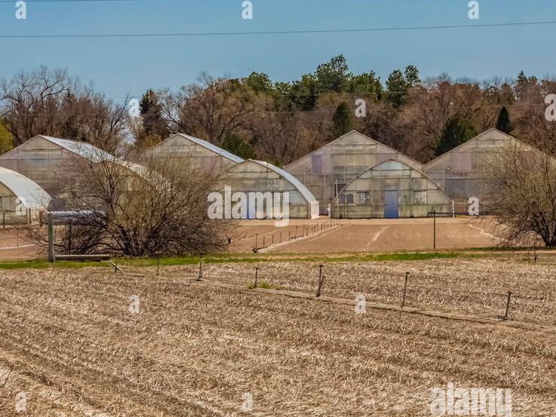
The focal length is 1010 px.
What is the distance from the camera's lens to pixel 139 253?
46.4 m

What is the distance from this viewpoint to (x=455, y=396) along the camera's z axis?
15.8 meters

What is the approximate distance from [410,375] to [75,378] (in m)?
5.87

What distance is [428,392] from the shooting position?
16176 mm

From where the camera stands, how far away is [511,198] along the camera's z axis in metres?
50.3

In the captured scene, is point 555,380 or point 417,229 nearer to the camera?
point 555,380

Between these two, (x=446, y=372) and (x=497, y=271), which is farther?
(x=497, y=271)

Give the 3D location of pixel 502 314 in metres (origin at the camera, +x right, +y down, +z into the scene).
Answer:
(5.52, 2.62, 24.90)

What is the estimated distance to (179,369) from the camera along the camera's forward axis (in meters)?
18.4

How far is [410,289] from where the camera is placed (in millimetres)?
30817

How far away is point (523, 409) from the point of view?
14961mm

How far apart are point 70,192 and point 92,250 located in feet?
10.5

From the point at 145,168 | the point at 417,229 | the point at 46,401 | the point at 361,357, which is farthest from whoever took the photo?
the point at 417,229

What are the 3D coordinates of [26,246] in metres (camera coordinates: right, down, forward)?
(-13.67, 2.09, 54.49)

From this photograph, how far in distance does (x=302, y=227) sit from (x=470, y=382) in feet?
195

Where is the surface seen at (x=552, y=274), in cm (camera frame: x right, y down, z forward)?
(954, 231, 3530)

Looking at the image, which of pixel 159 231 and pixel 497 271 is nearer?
pixel 497 271

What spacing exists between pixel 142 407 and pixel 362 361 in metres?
5.44

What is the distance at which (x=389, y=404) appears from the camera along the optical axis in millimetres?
15341

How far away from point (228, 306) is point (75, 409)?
13.1m

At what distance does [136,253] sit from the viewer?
4644 cm

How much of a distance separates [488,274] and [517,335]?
45.8 ft

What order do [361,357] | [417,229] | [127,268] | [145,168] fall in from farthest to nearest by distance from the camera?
[417,229] → [145,168] → [127,268] → [361,357]
